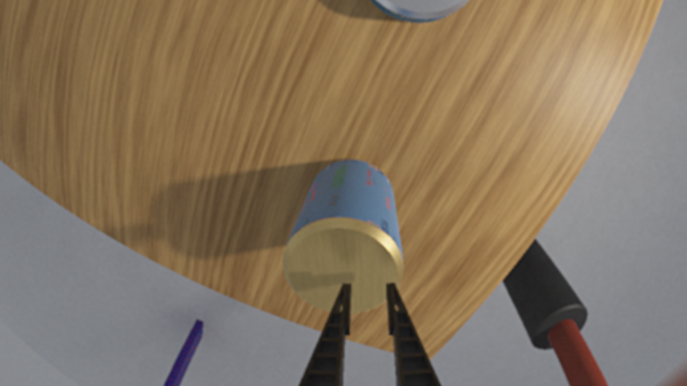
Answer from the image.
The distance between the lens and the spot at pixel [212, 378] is 72.7 inches.
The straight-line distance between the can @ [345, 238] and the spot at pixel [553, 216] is 51.9 inches.
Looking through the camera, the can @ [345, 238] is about 6.7 inches away.
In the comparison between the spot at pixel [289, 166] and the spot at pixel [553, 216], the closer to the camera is the spot at pixel [289, 166].
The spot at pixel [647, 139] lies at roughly 36.5 inches from the camera.
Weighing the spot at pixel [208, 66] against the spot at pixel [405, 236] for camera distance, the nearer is the spot at pixel [208, 66].
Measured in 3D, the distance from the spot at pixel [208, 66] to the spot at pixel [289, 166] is 4.6 inches.
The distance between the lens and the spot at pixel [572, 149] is 9.5 inches.
